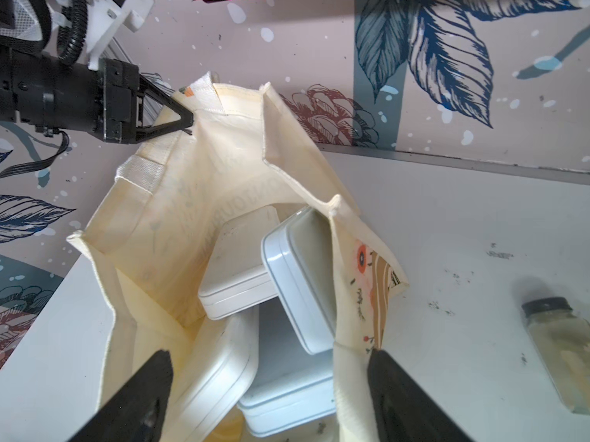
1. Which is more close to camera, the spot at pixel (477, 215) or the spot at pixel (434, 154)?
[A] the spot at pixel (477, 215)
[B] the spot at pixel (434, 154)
A
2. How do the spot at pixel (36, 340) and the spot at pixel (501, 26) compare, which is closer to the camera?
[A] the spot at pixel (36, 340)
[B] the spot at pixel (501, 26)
B
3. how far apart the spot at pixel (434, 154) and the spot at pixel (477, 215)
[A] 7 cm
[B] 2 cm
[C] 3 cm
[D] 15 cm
D
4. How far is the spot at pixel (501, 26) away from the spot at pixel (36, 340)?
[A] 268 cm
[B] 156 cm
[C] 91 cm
C
